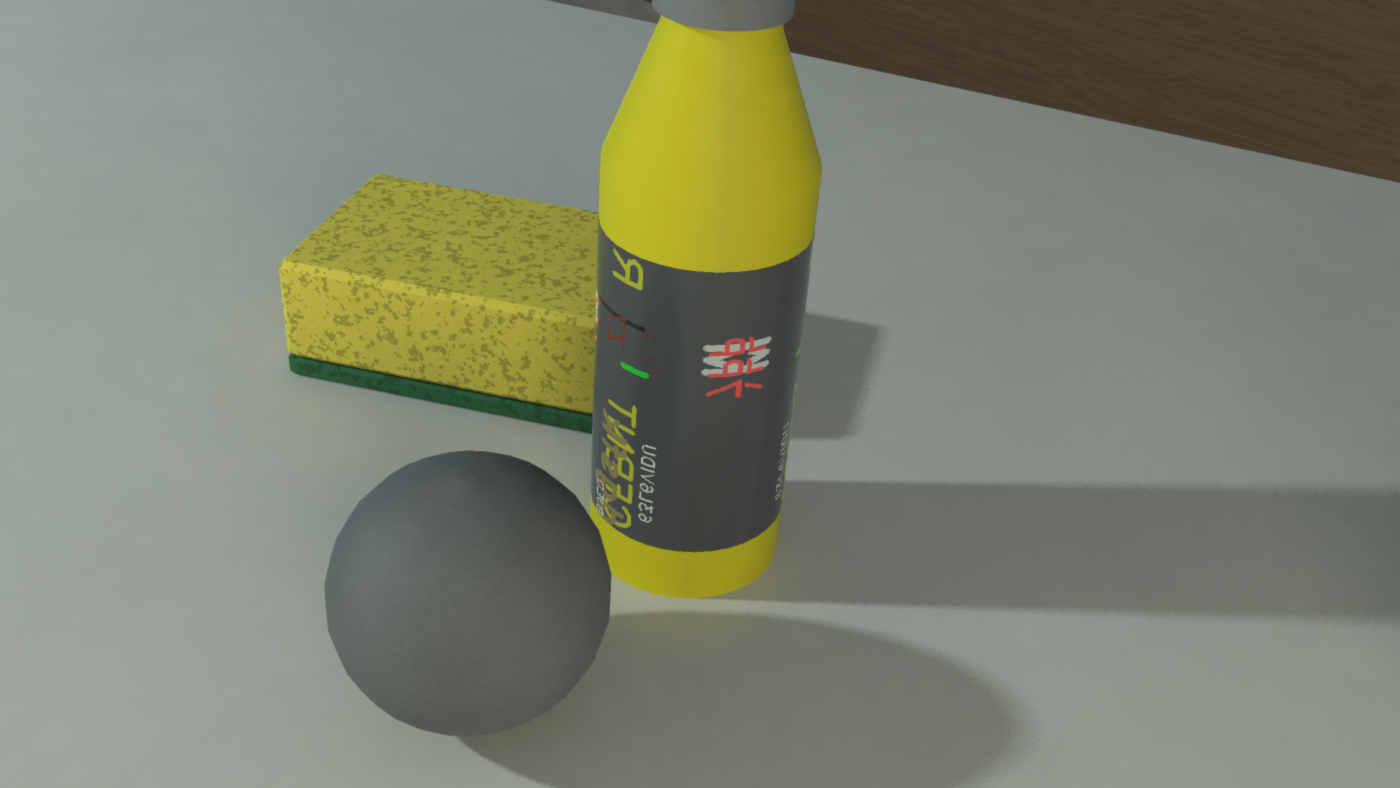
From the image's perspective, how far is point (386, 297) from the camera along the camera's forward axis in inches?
16.17

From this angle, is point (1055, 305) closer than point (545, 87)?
Yes

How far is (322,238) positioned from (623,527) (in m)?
0.140

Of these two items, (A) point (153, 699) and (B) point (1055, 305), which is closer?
(A) point (153, 699)

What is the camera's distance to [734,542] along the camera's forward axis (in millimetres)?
357

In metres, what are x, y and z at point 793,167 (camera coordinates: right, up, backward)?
(0.020, 0.048, -0.309)

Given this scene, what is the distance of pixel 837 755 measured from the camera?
32.3cm

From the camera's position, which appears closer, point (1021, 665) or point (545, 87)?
point (1021, 665)

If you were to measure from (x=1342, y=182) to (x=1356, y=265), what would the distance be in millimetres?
79

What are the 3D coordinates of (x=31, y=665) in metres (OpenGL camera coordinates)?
(-0.152, -0.062, -0.330)

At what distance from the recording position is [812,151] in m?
0.316

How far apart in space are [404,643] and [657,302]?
3.57 inches

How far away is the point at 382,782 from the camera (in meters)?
0.308

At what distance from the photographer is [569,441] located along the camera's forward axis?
0.416 m

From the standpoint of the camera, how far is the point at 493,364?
0.414m

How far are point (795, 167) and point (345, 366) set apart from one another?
0.585 ft

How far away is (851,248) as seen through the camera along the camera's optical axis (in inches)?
20.74

